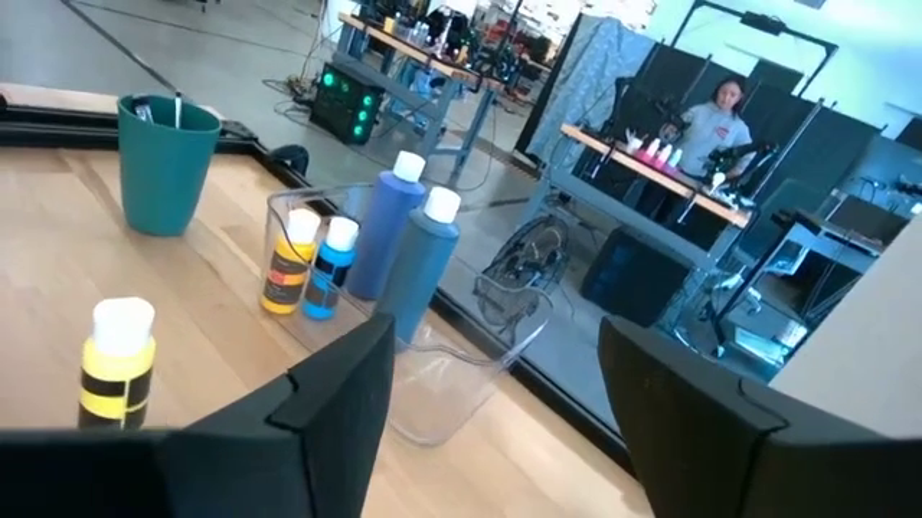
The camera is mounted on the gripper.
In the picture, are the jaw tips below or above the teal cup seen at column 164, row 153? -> below
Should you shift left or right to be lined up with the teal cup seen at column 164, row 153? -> left
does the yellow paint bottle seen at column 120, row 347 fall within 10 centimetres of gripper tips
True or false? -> false
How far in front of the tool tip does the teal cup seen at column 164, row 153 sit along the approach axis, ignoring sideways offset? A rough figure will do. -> ~0.34 metres
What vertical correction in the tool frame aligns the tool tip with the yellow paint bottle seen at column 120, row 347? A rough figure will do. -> 0.08 metres down
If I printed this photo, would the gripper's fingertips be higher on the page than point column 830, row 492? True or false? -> true
